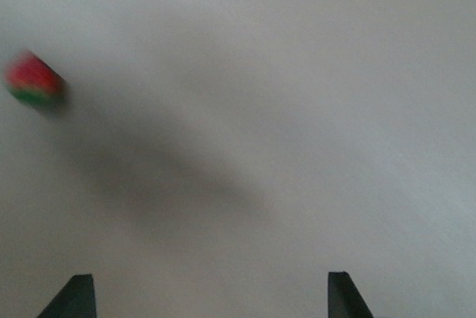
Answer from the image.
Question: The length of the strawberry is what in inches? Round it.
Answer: ~2 in

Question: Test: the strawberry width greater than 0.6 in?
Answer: yep

